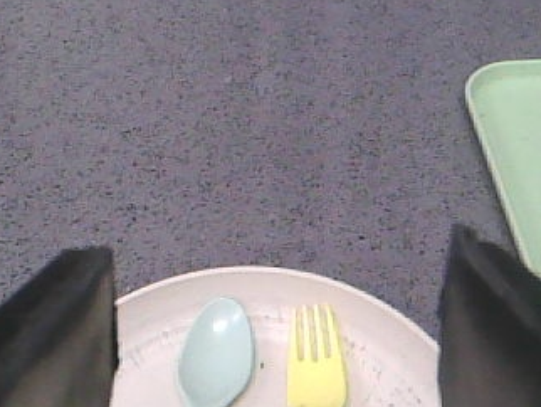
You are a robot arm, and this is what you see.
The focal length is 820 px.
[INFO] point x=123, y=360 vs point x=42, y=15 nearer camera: point x=123, y=360
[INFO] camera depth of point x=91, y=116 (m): 0.505
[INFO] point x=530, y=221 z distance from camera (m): 0.429
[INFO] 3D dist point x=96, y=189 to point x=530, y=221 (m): 0.233
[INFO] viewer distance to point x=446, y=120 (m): 0.492
